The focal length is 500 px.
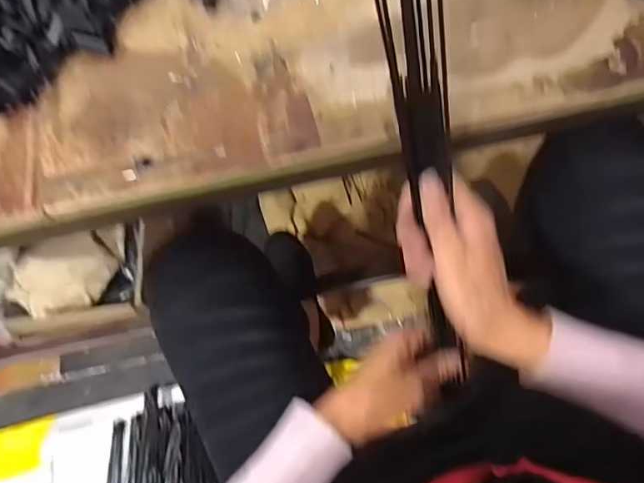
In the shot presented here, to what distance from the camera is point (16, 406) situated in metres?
1.124

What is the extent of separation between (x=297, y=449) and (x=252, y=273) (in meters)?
0.163

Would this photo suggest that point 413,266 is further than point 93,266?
No

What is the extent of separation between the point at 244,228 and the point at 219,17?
742 mm

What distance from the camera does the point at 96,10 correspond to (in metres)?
0.431

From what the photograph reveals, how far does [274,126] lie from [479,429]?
343 millimetres

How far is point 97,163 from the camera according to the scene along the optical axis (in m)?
0.402

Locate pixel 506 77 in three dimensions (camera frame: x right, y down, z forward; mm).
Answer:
(143, -126, 364)

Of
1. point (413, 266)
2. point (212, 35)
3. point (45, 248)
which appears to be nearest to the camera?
point (413, 266)

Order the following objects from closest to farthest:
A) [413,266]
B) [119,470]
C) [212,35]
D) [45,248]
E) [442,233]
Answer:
[442,233], [413,266], [212,35], [45,248], [119,470]

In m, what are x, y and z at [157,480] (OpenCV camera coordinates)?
(-0.295, 0.444, 1.007)

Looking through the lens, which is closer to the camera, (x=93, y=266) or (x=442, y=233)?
(x=442, y=233)

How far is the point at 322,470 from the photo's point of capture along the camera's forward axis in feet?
1.222

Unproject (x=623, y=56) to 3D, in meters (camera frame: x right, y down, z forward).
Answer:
(0.233, -0.144, 0.353)

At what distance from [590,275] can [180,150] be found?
1.168ft

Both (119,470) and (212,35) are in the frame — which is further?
(119,470)

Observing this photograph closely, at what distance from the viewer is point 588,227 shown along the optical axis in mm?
414

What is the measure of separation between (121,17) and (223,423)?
340 mm

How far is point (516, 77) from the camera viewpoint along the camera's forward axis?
14.30 inches

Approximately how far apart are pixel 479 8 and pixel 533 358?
0.274m

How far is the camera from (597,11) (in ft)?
1.194

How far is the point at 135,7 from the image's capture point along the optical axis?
43.2cm

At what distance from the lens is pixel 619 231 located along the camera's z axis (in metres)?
0.399
